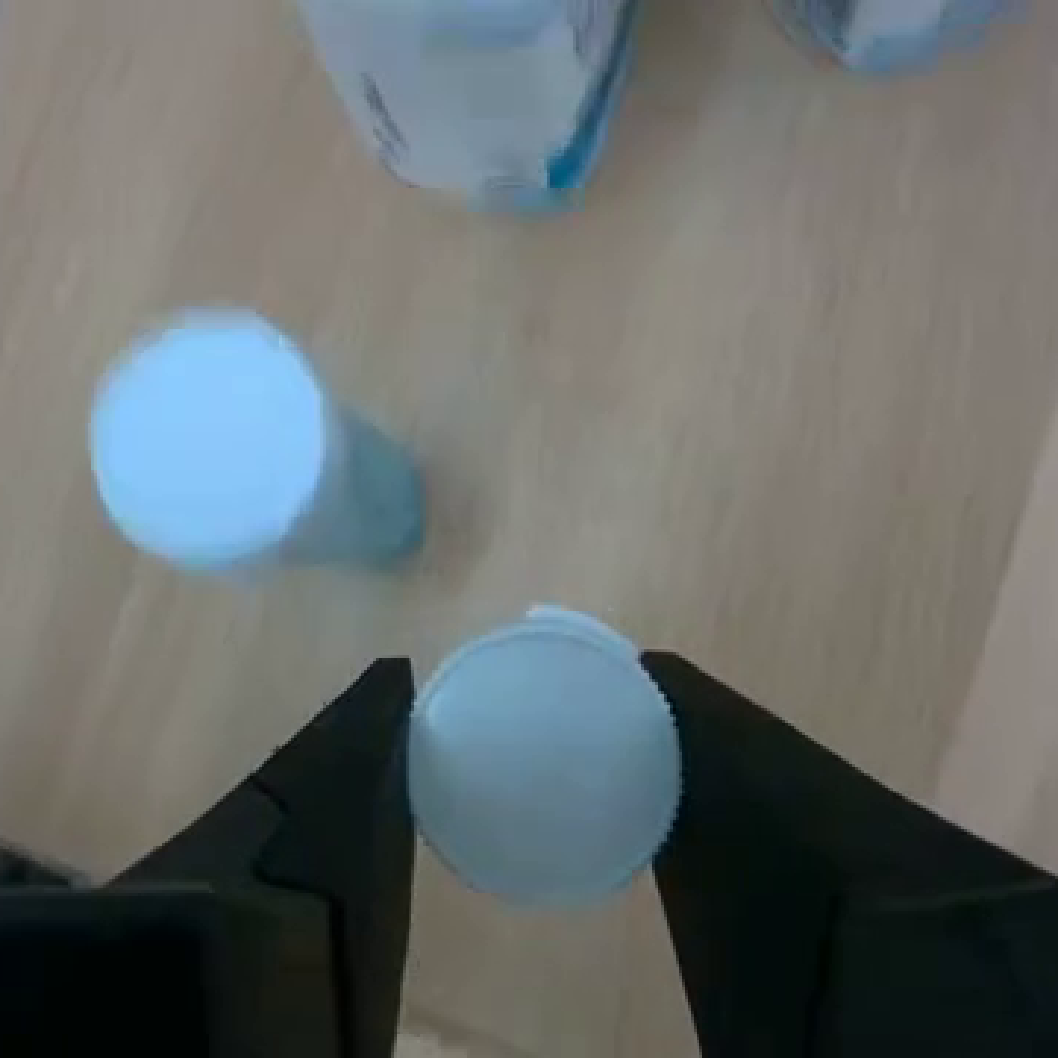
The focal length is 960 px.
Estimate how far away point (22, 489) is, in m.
0.166
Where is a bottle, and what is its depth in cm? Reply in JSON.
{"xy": [474, 77], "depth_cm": 12.1}
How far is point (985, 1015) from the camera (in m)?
0.048
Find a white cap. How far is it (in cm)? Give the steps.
Location: (542, 733)
Opposite edges: (409, 756), (677, 756)
Apparent size = 677 - 409 = 268 px
Actual size ≈ 2.4 cm
Distance = focal length × actual size / apparent size = 960 × 2.4 / 268 = 8.6 cm
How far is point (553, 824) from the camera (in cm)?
8.4
